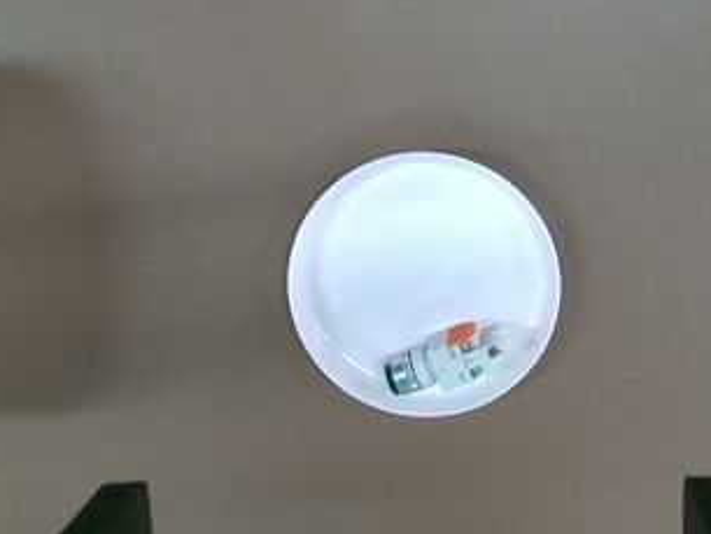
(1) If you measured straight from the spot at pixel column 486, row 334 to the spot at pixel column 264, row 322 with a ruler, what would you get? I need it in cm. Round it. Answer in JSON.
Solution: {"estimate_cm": 16}
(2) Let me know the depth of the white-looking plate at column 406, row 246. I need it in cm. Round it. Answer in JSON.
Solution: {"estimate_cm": 62}
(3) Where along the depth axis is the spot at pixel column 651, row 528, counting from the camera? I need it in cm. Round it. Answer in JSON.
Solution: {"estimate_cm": 65}
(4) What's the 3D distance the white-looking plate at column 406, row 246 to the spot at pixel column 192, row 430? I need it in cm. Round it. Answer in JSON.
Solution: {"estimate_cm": 21}
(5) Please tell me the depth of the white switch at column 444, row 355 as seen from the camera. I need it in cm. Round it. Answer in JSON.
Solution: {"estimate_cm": 61}
